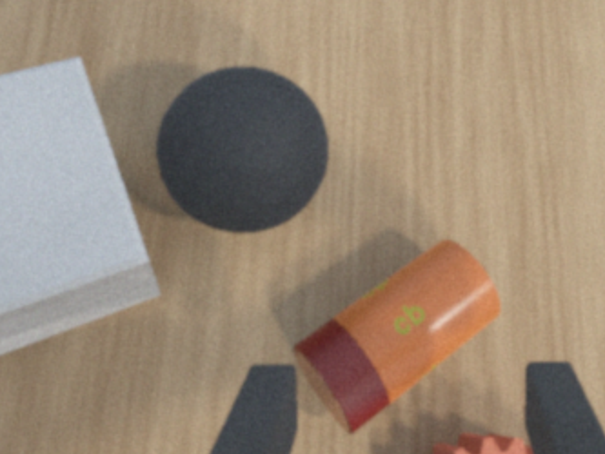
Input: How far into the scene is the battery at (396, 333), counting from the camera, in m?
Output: 0.171 m
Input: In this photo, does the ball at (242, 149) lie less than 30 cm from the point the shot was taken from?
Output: Yep
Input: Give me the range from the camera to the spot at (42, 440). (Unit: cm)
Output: 18.1 cm
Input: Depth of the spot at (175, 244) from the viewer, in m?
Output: 0.194 m
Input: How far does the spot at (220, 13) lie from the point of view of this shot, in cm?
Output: 21.0 cm
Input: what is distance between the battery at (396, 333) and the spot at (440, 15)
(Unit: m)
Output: 0.111 m
